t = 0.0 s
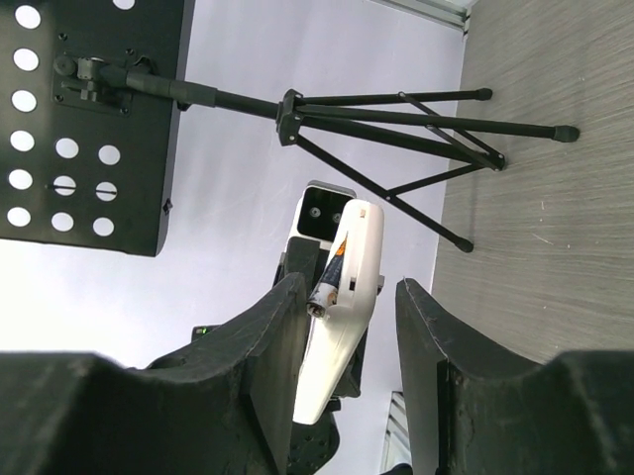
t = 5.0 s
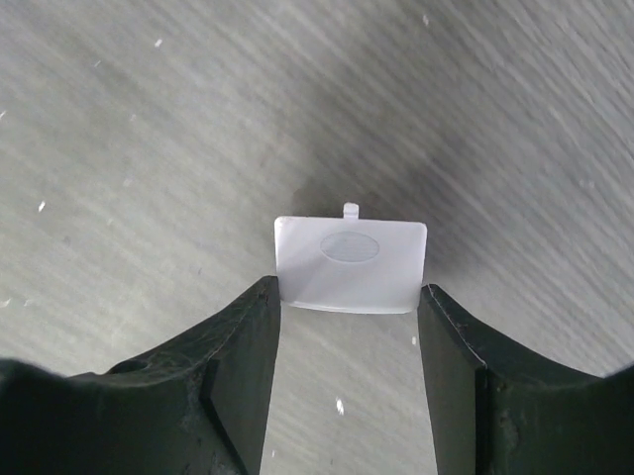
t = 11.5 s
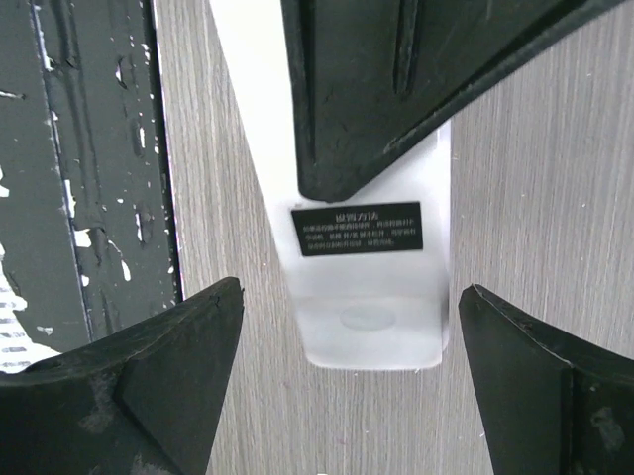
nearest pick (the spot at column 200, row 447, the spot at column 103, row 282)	The spot at column 200, row 447.
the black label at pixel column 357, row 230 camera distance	4.8 inches.
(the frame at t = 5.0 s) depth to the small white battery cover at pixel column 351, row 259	5.6 inches.
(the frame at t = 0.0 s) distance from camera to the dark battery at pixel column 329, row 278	6.1 inches.
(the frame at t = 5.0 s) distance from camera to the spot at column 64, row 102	5.7 inches.
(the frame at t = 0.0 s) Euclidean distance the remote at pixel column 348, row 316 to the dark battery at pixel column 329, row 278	0.6 inches.
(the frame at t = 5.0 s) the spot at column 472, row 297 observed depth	6.2 inches.
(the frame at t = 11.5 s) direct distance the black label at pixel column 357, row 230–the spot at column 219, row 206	7.6 inches.
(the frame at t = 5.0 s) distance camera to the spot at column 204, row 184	6.0 inches.
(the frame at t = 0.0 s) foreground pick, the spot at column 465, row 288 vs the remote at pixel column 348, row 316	The remote at pixel column 348, row 316.
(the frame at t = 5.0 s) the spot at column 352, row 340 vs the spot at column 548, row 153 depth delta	1.9 inches.
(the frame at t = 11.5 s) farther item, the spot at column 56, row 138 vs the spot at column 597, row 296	The spot at column 597, row 296.
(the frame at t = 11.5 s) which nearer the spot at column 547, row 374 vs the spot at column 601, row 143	The spot at column 547, row 374.
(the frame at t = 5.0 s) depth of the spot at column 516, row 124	4.9 inches.
